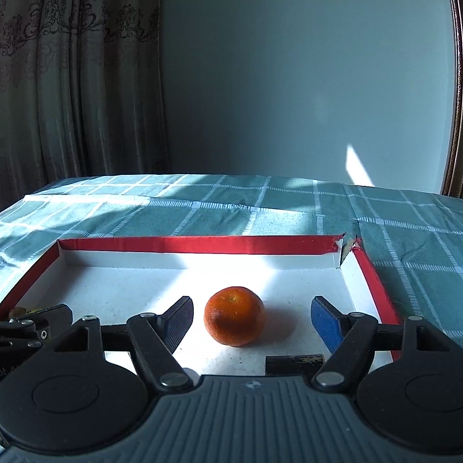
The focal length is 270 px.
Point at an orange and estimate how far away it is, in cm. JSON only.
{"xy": [235, 316], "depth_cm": 17.3}
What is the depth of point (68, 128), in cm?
73.1
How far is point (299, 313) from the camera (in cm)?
21.1
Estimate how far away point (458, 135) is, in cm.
60.3
